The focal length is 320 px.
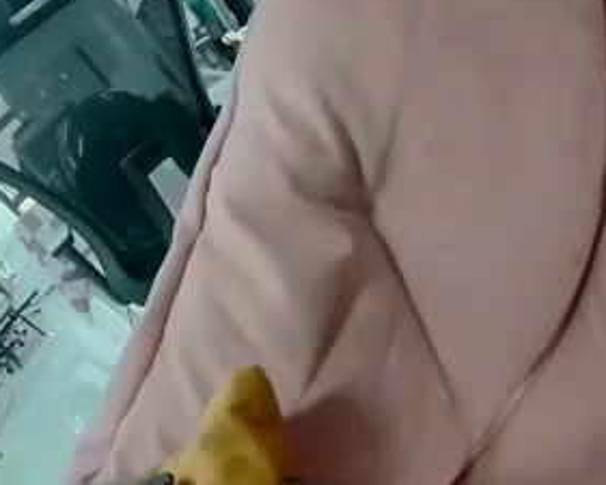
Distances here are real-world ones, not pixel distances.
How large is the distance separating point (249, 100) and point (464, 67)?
84mm

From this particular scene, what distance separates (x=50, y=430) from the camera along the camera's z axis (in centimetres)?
128.9

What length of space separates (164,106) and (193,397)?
0.609 meters

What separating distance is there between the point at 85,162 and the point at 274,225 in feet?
1.817

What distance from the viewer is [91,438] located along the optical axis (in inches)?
5.57

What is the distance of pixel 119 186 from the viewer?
1.873 feet

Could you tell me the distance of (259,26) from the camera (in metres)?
0.144

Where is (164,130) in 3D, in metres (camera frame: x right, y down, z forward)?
(-0.252, -0.223, 0.586)

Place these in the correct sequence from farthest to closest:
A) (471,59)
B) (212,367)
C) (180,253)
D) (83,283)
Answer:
(83,283), (180,253), (212,367), (471,59)

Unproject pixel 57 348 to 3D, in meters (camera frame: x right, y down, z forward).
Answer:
(-1.889, 0.748, 1.954)

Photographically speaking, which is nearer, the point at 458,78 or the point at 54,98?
the point at 458,78

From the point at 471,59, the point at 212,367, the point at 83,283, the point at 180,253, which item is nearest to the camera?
the point at 471,59

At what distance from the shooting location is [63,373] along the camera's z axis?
1672 mm

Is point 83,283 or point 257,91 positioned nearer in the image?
point 257,91

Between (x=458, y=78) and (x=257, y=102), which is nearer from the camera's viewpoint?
(x=458, y=78)

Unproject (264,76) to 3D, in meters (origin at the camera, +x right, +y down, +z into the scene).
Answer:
(-0.014, -0.072, 0.138)

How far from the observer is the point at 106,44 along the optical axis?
46.8 cm

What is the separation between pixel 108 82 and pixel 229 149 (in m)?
0.519

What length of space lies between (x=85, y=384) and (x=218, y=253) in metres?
2.081

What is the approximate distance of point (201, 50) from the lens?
11.731 feet

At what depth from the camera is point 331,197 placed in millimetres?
134

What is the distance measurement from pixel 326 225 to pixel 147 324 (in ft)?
0.343

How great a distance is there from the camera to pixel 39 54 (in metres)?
0.398
